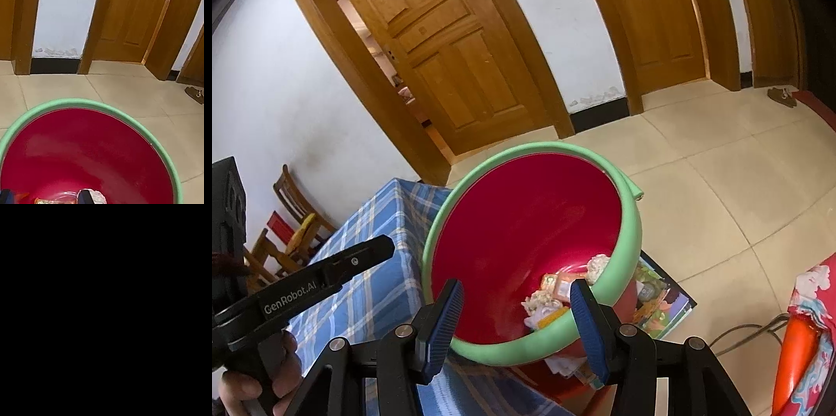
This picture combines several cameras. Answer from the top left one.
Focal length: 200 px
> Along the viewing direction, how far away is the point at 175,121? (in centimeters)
roughly 146.6 centimeters
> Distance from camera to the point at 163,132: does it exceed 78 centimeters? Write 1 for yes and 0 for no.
1
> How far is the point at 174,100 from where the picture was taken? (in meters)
roughly 1.740 meters
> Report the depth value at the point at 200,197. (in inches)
roughly 38.4 inches
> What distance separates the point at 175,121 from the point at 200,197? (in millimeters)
roughly 612 millimeters
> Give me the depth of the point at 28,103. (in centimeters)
roughly 107.7 centimeters
